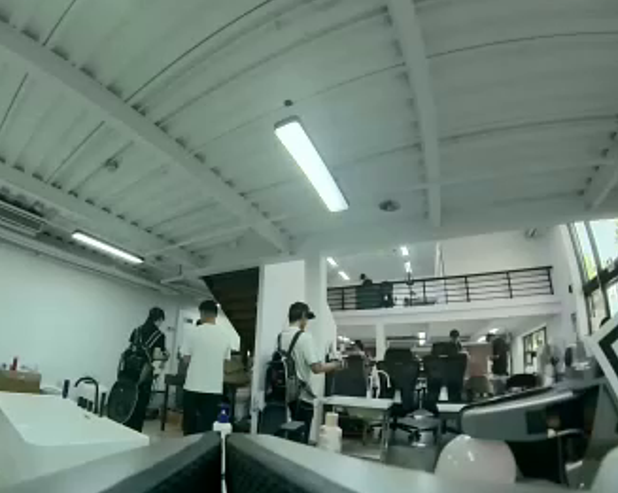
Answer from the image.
**Assess if the point at (428, 157) is at a larger distance from the camera than the point at (454, 189). (Y/N)**
N

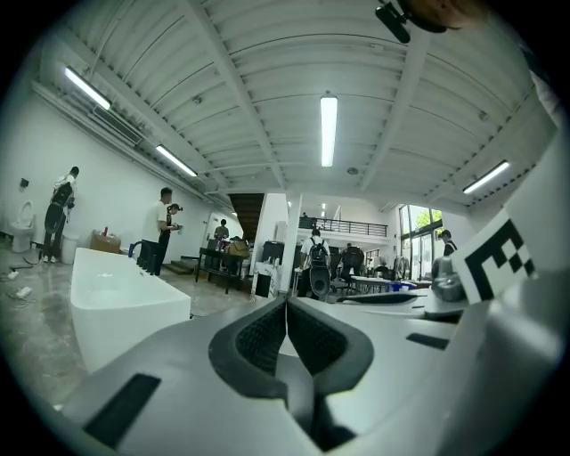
**Assess if the point at (286, 272) is at a larger distance from the camera than the point at (400, 207). (Y/N)**
N

